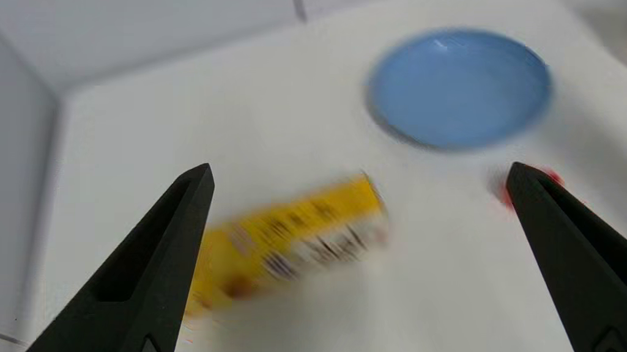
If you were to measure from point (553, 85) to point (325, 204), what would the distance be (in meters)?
0.32

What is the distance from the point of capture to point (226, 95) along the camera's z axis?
1.757 feet

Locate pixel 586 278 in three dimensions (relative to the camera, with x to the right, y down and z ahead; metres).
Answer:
(0.059, 0.022, 0.080)

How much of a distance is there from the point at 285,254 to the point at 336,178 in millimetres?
127

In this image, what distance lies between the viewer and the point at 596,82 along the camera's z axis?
0.43 m

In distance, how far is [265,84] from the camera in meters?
0.54

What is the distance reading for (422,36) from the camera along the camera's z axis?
0.50 metres

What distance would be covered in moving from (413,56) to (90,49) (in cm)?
45.7

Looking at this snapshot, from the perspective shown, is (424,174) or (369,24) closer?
(424,174)

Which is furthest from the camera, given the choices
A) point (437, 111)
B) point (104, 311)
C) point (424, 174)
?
point (437, 111)

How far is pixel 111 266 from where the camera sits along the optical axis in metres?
0.08

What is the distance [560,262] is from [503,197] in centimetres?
30.6

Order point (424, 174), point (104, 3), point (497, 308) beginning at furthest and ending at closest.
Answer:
point (104, 3), point (424, 174), point (497, 308)

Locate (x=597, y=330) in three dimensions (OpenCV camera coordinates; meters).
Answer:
(0.059, 0.032, 0.076)

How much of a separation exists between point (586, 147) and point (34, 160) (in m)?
0.64

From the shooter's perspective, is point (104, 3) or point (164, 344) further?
point (104, 3)

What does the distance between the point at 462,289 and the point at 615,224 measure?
0.15m

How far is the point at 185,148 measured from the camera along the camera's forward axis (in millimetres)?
488

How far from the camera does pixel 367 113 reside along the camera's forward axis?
468mm

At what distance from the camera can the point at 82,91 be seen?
1.974 feet

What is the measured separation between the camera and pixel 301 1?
614 mm

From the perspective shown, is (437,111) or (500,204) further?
(437,111)

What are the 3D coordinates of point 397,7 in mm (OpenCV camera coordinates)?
(128, -253, 594)
